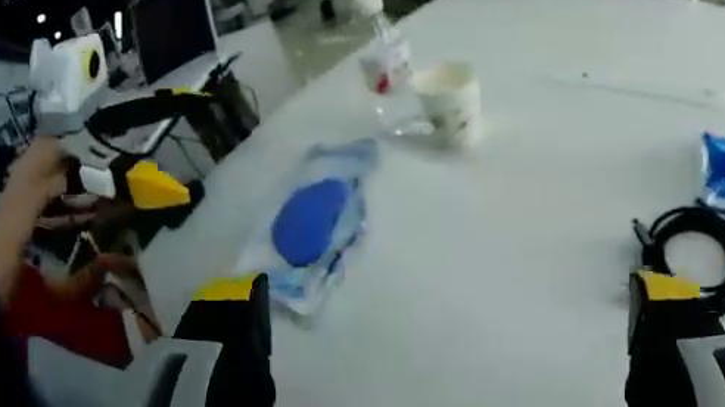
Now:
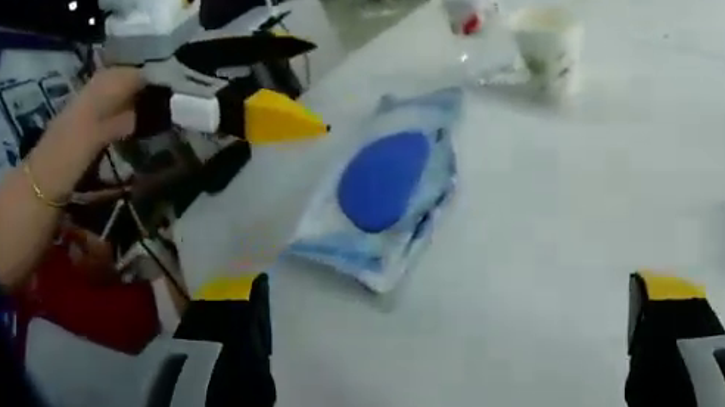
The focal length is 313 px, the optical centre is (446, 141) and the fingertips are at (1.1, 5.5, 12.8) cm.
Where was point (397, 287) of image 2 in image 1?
[317, 312]
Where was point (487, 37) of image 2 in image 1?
[397, 94]
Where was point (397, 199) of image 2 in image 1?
[320, 237]
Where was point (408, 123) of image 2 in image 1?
[331, 171]
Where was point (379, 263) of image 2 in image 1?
[303, 292]
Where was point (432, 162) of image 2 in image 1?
[348, 207]
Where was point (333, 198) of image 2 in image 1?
[268, 236]
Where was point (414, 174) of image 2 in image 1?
[334, 217]
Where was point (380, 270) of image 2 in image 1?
[304, 298]
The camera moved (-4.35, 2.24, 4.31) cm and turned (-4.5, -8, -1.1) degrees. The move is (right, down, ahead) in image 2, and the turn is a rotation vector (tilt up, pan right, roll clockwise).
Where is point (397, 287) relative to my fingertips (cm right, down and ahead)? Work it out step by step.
Match in image 1: (317, 312)
Lens distortion: too large to triangulate
Depth: about 19.4 cm
Right of the camera: about -3.3 cm
Down from the camera: about 9.8 cm
From the fingertips = (right, down, depth) - fingertips = (-3.3, 9.8, 19.4) - (1.1, 5.5, 12.8) = (-4.4, 4.3, 6.6) cm
Would the fingertips close on that exact spot? no
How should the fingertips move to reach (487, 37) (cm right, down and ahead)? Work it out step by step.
Match in image 1: (397, 94)
Lens distortion: small
Corrected for the turn = (397, 94) rotated by (4.5, 8, 1.1) degrees = (442, 69)
Parallax in x = 442 - 487 = -45 px
Pixels from centre = 442 - 446 = -4 px
Depth = (focal length * move right - pixels from centre * move ahead) / parallax = (313 * (-4.35) - (-4) * 4.31) / (-45) = (-1361.55 - (-17.24)) / (-45) = -1344.31 / (-45) = 29.9 cm
Right of the camera: about 4.1 cm
Down from the camera: about -10.4 cm
From the fingertips = (right, down, depth) - fingertips = (4.1, -10.4, 29.9) - (1.1, 5.5, 12.8) = (3.0, -15.9, 17.1) cm
Would the fingertips close on that exact spot? no
